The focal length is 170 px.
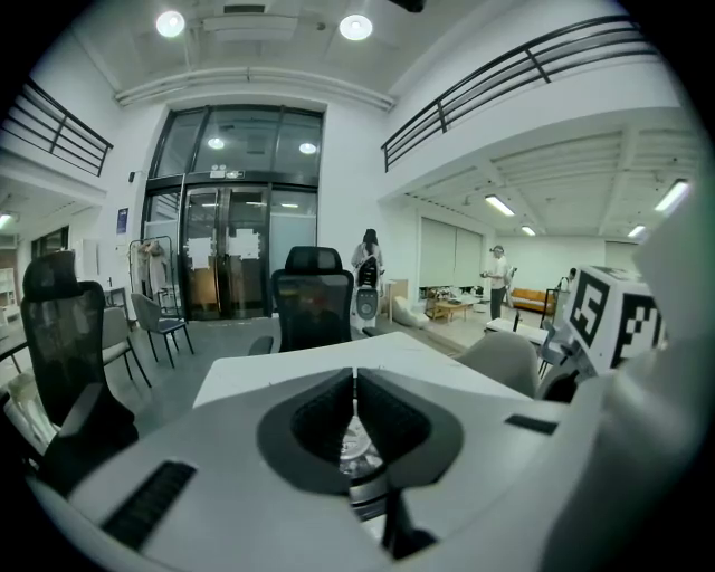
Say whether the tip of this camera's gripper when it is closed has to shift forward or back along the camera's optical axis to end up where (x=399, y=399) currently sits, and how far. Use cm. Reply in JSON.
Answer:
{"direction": "back", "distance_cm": 4.2}

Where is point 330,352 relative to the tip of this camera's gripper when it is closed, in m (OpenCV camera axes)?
(-0.090, 0.166, 0.418)

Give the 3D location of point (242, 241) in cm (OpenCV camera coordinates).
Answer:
(-197.2, -77.5, 259.8)

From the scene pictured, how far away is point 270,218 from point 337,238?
1.294m

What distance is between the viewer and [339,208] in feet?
9.800

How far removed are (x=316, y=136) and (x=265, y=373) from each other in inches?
164.68

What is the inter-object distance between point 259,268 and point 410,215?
132.42 inches

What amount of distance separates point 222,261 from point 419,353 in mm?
3272

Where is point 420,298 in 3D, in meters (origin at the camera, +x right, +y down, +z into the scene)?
(1.664, 0.332, 4.121)

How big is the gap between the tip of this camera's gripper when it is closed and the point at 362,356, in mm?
432

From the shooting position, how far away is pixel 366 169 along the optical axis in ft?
10.023

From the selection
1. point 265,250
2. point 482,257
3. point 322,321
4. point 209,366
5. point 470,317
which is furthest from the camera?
point 482,257

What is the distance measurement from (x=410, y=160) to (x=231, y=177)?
10.120 feet

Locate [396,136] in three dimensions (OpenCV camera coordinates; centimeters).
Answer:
(80.7, -295.6, 264.4)

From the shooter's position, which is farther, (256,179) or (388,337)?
(256,179)

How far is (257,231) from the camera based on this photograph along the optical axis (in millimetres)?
2678

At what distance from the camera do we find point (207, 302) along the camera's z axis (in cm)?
244.8

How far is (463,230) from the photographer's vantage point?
14.561 ft

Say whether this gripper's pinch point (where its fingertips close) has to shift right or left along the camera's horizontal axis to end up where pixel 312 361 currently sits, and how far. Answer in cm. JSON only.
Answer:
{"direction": "left", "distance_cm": 13.7}

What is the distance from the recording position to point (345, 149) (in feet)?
9.303

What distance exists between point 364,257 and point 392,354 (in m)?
1.954

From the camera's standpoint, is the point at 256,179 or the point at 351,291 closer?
the point at 351,291

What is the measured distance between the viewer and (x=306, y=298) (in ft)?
3.259

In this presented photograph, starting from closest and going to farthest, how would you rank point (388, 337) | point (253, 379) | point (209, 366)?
point (253, 379) → point (388, 337) → point (209, 366)

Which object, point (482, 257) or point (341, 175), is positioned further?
point (482, 257)

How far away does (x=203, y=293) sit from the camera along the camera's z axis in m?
2.407

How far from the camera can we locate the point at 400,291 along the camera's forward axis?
144.74 inches
